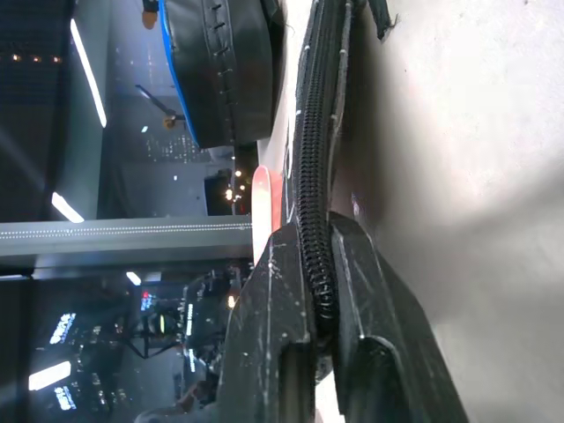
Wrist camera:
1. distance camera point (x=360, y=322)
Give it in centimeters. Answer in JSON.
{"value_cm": 5.9}
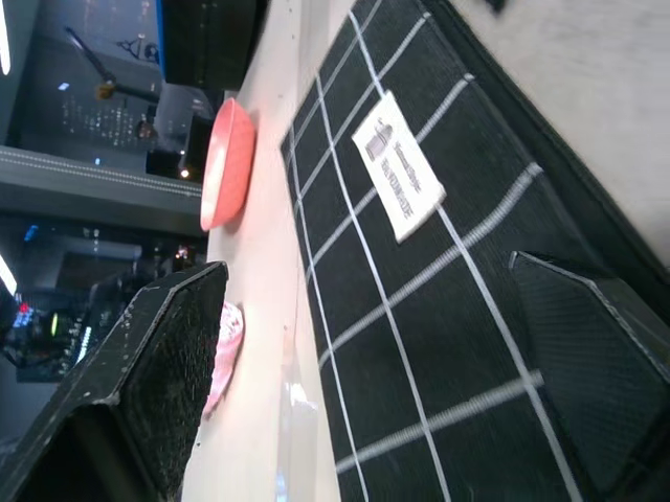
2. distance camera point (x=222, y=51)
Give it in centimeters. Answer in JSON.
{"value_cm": 53.2}
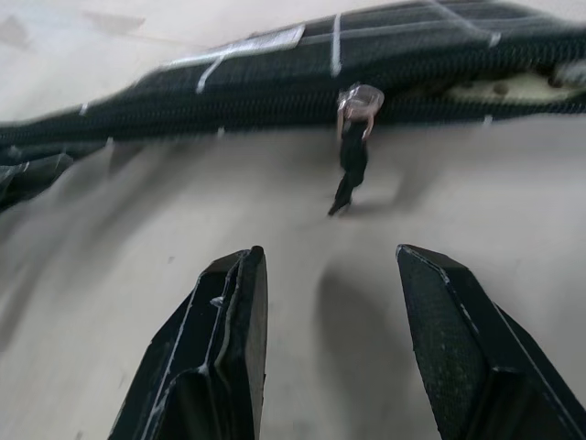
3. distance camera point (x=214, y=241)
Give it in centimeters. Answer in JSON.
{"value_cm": 15.2}
